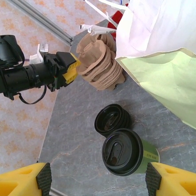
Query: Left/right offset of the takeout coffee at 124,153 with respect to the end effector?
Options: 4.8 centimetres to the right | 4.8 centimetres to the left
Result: 4.8 centimetres to the right
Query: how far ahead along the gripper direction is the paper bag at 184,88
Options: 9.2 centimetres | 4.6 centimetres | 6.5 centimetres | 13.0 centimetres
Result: 9.2 centimetres
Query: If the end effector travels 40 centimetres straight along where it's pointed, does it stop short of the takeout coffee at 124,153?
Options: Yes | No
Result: No
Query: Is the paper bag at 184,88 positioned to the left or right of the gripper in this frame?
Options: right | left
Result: right
